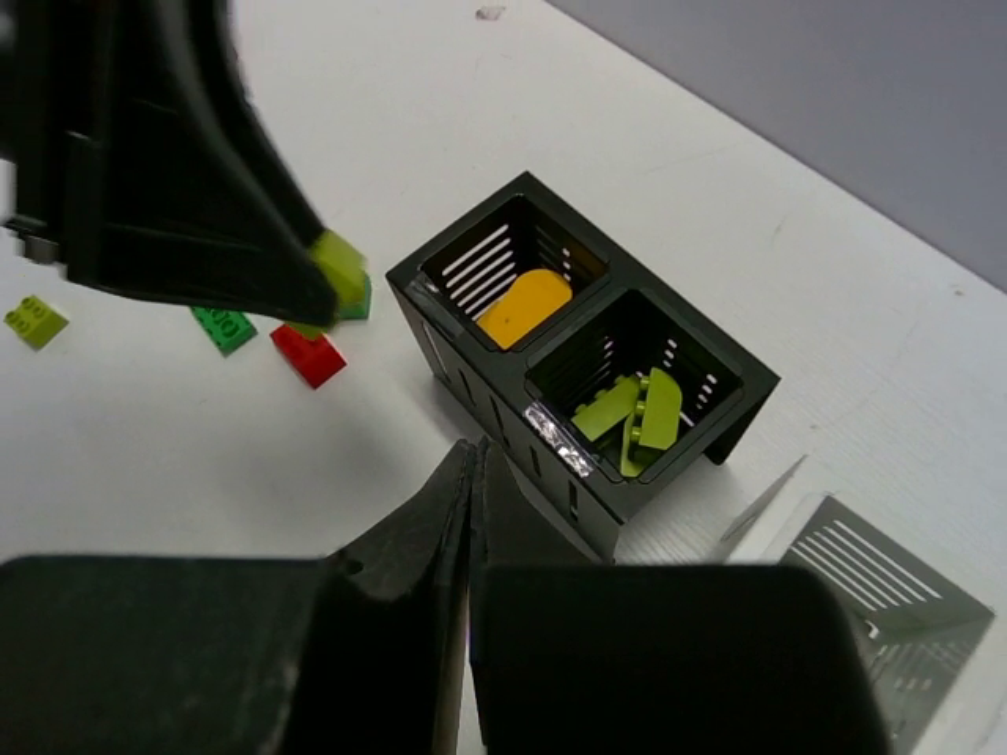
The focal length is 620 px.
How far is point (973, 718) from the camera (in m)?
0.229
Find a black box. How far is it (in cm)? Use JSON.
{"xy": [623, 323], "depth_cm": 35.1}
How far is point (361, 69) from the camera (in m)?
0.620
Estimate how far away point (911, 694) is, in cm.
25.9
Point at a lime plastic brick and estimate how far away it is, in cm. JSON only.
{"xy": [33, 321], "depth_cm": 50.4}
